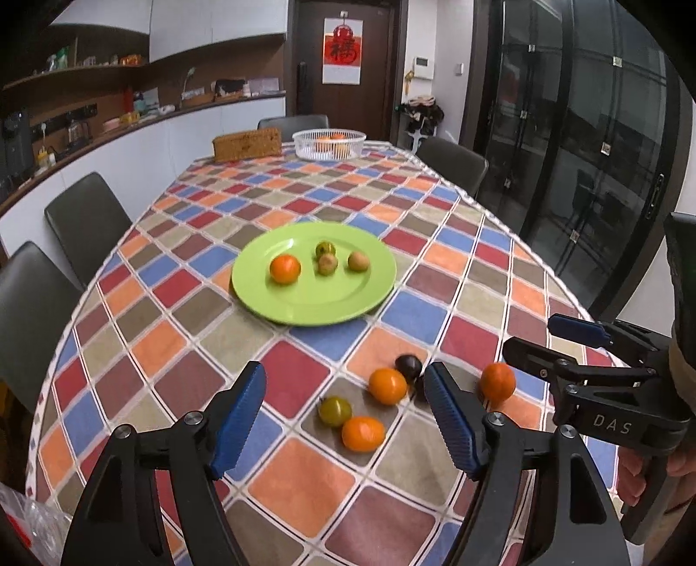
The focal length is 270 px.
For the surface at <189, 114> and the surface at <360, 256>, which is farther from the camera? Answer in a sentence.
The more distant is the surface at <189, 114>.

For the surface at <428, 90> and the surface at <527, 142>, which is farther from the camera? Answer in a sentence.
The more distant is the surface at <428, 90>.

For the surface at <479, 105> and the surface at <378, 437>, which is farther from the camera? Answer in a sentence.
The more distant is the surface at <479, 105>.

Camera distance of the surface at <515, 172>? Answer in a sentence.
The depth is 134 centimeters.

Estimate the real-world distance between the surface at <189, 114> and the surface at <428, 90>. Answer in a sentence.
The distance is about 196 centimeters.

